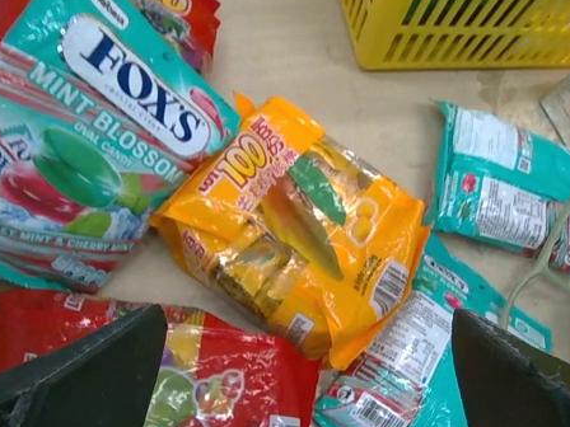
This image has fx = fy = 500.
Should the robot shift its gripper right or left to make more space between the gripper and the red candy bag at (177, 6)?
Right
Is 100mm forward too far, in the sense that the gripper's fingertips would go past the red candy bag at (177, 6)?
No
